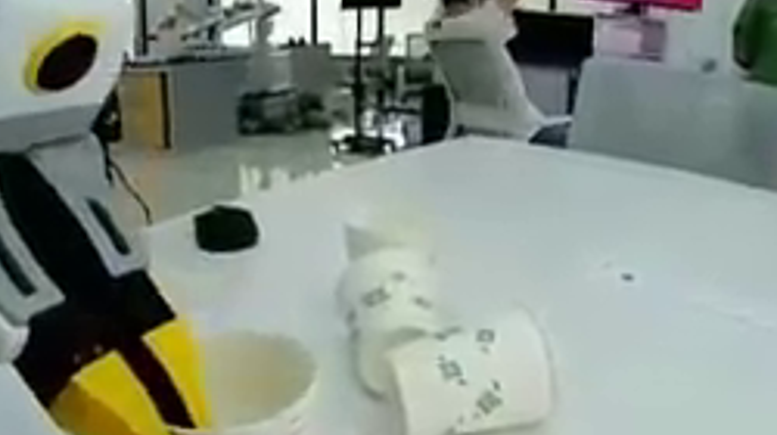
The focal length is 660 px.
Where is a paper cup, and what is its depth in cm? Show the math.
Location: (480, 377)
Edge pixels: (398, 403), (547, 360)
Size in pixels = √((547 - 398)² + (403 - 360)²) = 155 px
Physical size ≈ 8.3 cm
Depth = focal length × physical size / size in pixels = 660 × 8.3 / 155 = 35.3 cm
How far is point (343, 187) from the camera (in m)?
0.902
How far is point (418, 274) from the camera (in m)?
0.433
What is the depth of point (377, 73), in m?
5.102
